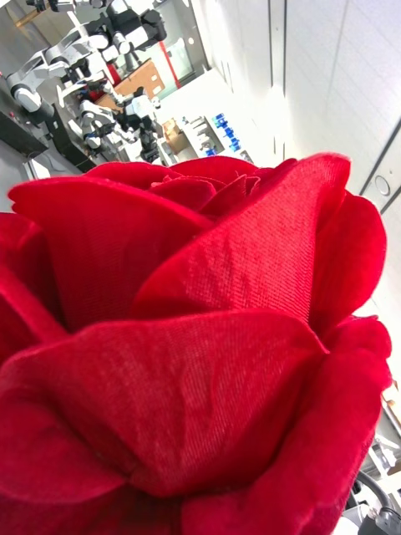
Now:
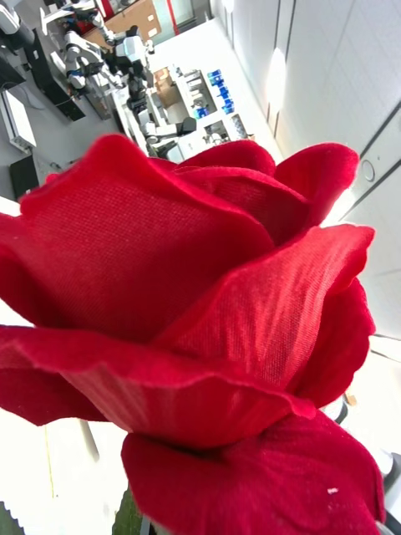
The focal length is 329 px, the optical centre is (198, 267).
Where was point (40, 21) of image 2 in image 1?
[57, 96]
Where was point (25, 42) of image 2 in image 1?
[46, 116]
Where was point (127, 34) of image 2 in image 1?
[134, 95]
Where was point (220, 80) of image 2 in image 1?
[225, 122]
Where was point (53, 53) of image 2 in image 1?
[70, 121]
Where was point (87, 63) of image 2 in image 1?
[100, 125]
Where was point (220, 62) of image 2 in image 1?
[222, 105]
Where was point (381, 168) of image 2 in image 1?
[395, 181]
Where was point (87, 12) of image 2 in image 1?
[97, 82]
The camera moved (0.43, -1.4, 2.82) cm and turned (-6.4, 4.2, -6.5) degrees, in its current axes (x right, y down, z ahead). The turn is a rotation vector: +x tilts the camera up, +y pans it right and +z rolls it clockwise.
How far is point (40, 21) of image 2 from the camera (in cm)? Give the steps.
In image 1: (57, 96)
Lens distortion: too large to triangulate
Depth ≈ 377.1 cm
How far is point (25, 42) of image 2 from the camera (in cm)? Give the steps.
In image 1: (46, 116)
Lens distortion: too large to triangulate
Depth ≈ 231.0 cm
